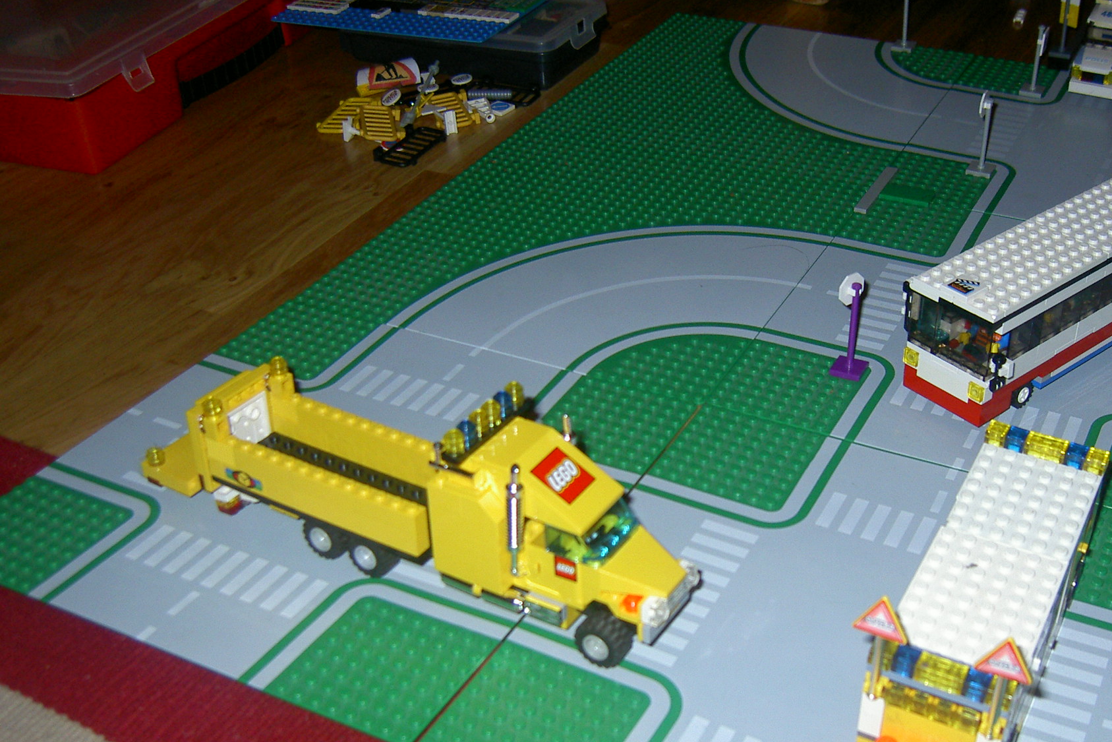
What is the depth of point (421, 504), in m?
0.531
